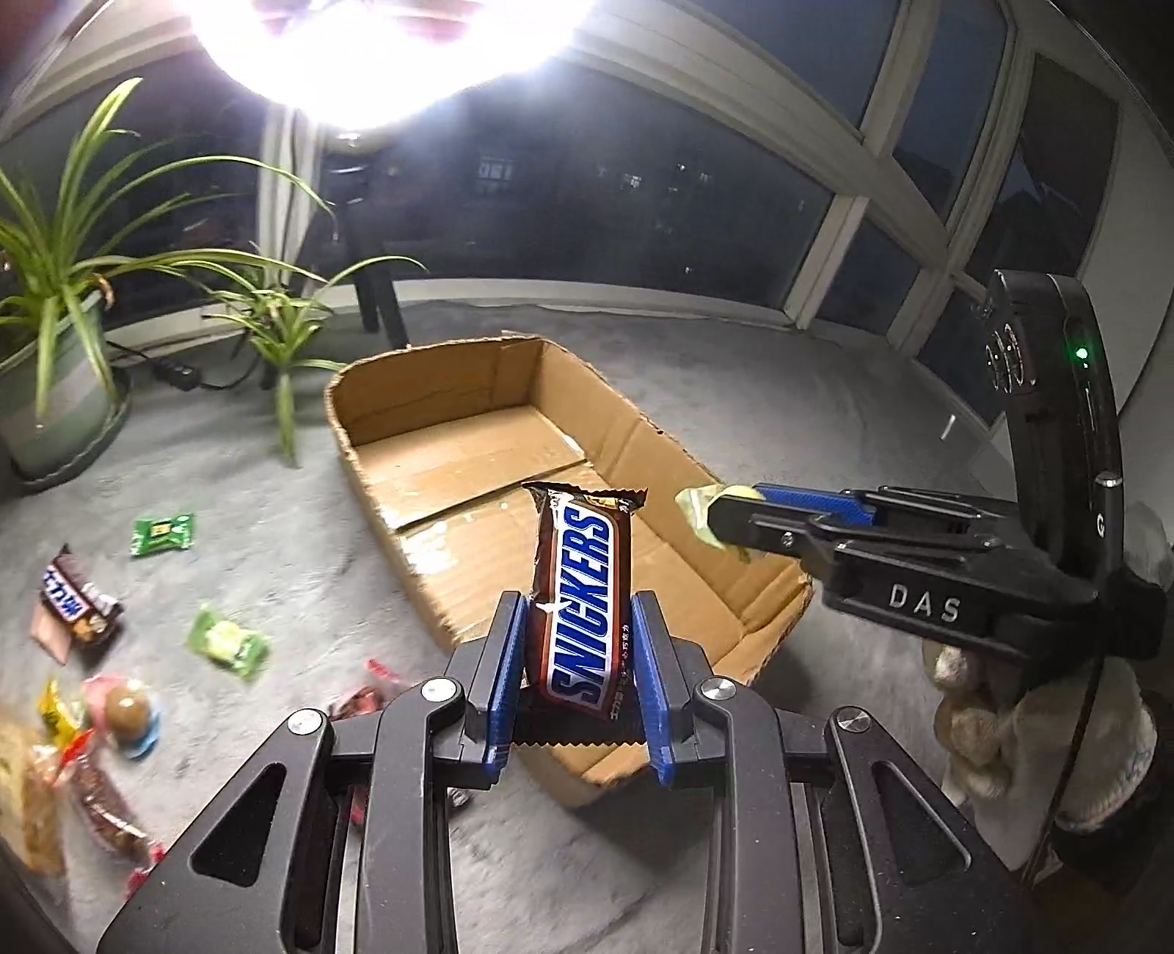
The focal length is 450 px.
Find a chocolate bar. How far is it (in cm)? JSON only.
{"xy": [580, 602], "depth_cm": 11.2}
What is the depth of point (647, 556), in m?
0.279
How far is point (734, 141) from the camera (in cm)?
48.1
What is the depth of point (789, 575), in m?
0.227
